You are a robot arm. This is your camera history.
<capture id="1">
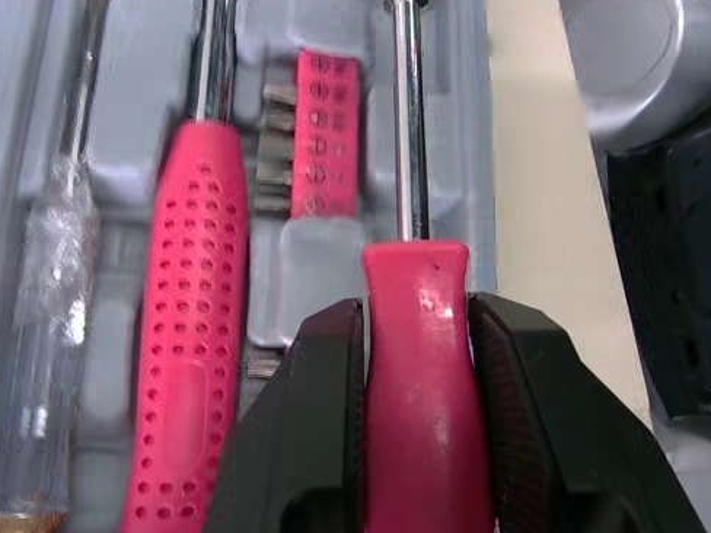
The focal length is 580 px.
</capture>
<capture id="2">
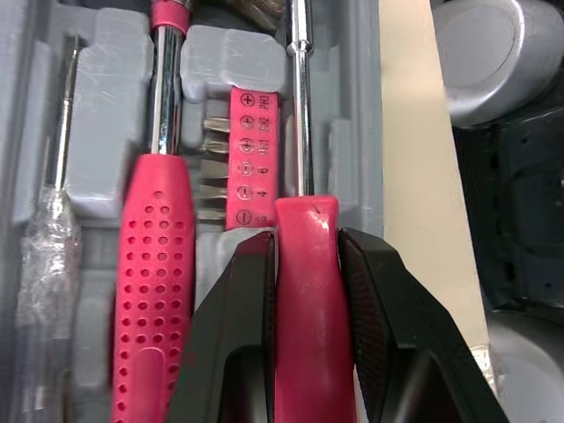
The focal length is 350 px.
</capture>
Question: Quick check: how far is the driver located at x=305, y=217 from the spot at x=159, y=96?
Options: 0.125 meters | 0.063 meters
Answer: 0.063 meters

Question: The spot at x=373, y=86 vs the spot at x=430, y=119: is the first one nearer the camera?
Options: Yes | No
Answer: Yes

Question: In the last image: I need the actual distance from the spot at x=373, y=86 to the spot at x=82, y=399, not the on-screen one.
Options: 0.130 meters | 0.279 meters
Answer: 0.130 meters

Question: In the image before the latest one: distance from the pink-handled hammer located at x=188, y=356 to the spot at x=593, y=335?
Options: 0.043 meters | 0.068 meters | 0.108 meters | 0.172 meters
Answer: 0.108 meters

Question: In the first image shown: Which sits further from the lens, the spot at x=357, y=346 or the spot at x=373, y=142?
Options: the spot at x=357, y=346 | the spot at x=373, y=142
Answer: the spot at x=373, y=142

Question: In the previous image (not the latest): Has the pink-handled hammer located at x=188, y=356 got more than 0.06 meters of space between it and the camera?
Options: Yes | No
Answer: Yes

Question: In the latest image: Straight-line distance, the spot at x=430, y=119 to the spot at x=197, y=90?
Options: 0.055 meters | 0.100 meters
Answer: 0.100 meters

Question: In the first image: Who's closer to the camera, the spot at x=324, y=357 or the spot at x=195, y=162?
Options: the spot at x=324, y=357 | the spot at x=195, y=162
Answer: the spot at x=324, y=357

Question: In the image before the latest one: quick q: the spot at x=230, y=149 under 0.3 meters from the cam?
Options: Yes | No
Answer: Yes

